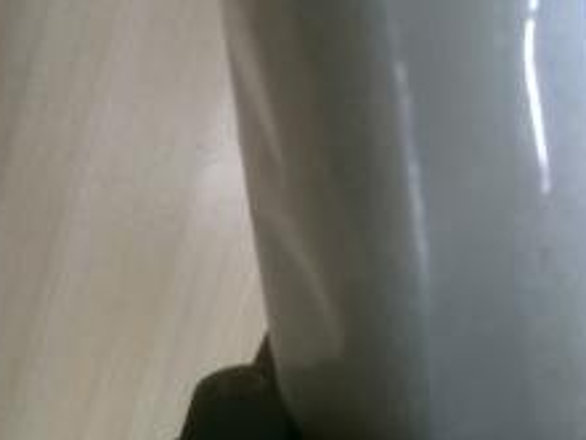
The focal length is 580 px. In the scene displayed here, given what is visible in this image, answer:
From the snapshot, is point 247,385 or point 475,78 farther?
point 247,385

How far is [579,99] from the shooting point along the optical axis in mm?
54

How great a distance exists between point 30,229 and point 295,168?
0.132 meters

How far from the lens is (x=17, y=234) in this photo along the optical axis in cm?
17.1

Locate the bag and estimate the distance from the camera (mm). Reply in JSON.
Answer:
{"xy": [460, 200], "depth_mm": 57}

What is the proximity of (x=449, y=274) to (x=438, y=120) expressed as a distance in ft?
0.052

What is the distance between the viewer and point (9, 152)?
6.47 inches

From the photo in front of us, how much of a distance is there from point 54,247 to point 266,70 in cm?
13.8

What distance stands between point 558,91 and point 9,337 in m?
0.167

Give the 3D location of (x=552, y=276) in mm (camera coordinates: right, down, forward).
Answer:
(28, 6, 58)

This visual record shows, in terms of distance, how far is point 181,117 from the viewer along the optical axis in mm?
215

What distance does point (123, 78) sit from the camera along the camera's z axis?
19.0cm

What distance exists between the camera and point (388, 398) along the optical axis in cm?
6.3

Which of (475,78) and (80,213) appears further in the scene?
(80,213)

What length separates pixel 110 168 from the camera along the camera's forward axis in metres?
0.193

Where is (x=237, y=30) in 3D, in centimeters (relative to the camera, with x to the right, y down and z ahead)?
(-0.6, -2.0, 6.5)

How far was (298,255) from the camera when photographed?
0.066 meters

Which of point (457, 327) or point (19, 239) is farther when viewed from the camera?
point (19, 239)
